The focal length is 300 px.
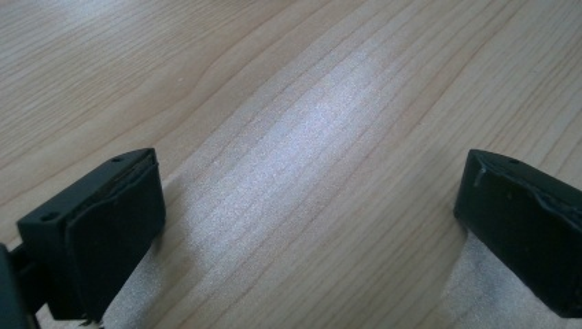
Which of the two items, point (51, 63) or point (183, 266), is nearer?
point (183, 266)

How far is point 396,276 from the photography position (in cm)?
9.2

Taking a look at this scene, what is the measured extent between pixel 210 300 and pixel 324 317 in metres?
0.034

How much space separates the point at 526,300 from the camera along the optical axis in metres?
0.090

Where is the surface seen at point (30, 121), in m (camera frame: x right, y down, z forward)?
(-0.095, -0.016, 0.108)

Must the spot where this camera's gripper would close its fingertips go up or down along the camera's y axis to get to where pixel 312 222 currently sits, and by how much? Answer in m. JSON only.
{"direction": "down", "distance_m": 0.017}

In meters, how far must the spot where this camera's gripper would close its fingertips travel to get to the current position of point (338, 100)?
0.028

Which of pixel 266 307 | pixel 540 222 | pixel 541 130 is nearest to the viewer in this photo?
pixel 540 222

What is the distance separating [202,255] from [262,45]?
0.085 meters

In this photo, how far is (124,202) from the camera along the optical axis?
67 mm

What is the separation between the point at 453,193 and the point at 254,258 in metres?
0.070

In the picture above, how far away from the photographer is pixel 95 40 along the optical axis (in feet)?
0.401

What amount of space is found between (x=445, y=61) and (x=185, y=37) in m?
0.108

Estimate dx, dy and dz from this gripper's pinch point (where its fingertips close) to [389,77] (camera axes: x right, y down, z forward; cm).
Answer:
(2.9, -3.7, 0.7)

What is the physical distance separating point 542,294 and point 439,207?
0.130ft

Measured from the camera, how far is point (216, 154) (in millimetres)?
105

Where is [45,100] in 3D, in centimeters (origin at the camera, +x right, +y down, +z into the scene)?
(-9.2, -2.4, 11.1)

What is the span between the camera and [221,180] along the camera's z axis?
0.102 metres

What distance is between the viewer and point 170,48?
12.1 cm

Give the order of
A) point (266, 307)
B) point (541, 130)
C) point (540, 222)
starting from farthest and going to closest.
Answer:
point (541, 130), point (266, 307), point (540, 222)

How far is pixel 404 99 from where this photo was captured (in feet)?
0.378

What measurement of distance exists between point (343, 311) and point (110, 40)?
0.445 ft

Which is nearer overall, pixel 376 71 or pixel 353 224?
pixel 353 224

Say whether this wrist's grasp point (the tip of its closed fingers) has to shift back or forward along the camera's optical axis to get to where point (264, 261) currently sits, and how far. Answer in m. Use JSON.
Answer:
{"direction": "back", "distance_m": 0.019}

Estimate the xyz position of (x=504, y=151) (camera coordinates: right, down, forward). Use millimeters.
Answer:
(78, -5, 108)

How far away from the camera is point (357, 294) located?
0.294 feet
